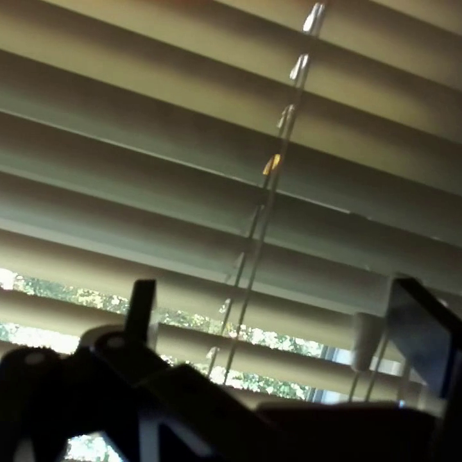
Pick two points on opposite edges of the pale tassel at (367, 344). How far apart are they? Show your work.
True size: about 2.6 cm
Endpoints: (366, 370), (369, 313)
Apparent size = sqrt((369 - 366)^2 + (370 - 313)^2) = 57 px
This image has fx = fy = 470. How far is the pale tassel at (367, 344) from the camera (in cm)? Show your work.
Distance = focal length * true size / apparent size = 470 * 2.6 / 57 = 21.4 cm
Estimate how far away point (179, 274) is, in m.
0.18
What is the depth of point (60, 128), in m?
0.17
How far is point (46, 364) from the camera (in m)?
0.11
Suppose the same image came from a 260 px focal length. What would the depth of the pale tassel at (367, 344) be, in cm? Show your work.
Distance = focal length * true size / apparent size = 260 * 2.6 / 57 = 11.9 cm
